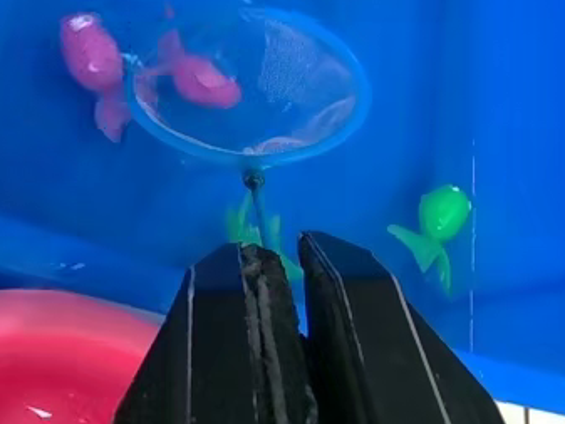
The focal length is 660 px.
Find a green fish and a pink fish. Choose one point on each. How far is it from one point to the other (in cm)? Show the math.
Green fish: pixel (445, 208), depth: about 22.5 cm
Pink fish: pixel (91, 51), depth: about 19.0 cm
Gap across the image: about 12.3 cm
Depth gap = 22.5 - 19.0 = 3.5 cm
Total distance = sqrt(gap across the image^2 + depth gap^2) = sqrt(12.3^2 + 3.5^2) = 12.8 cm
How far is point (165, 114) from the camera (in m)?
0.19
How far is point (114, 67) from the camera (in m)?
0.19
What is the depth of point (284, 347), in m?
0.07
